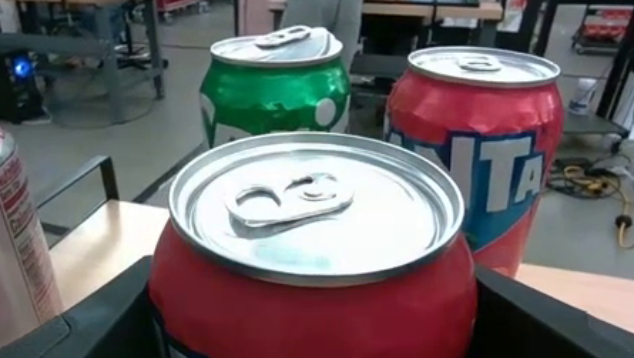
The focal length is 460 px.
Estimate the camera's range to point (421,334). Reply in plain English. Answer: Depth: 0.07 metres.
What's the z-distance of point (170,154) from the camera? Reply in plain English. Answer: Its depth is about 2.61 metres.
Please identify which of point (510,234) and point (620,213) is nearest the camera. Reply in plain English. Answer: The nearer one is point (510,234).
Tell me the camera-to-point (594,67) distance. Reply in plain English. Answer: Roughly 4.07 metres.
